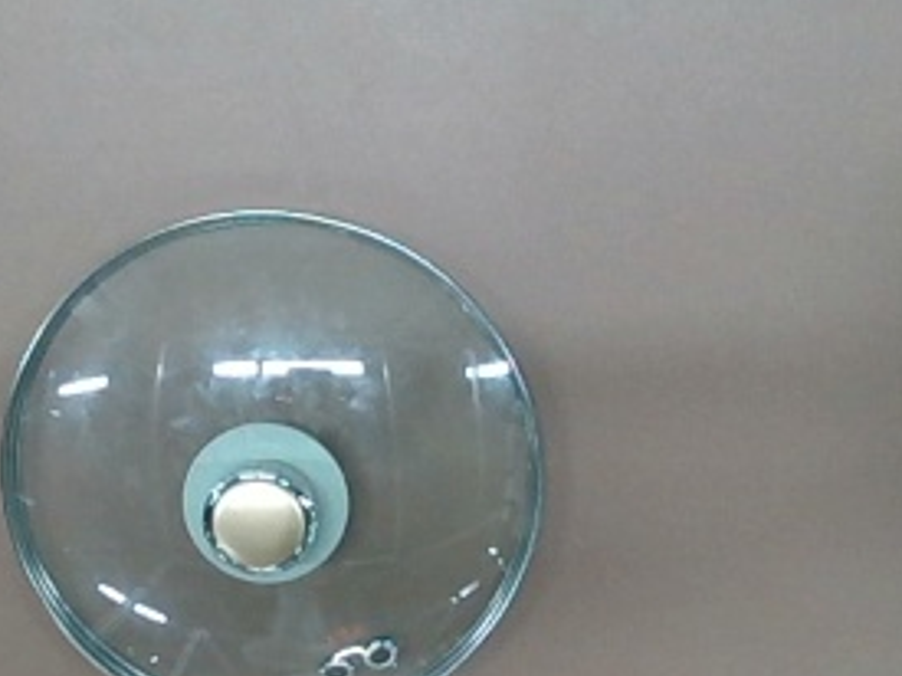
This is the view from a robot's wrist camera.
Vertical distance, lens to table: 21.5 inches.
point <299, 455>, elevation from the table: 1.3 inches.
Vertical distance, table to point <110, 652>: 0.0 inches.
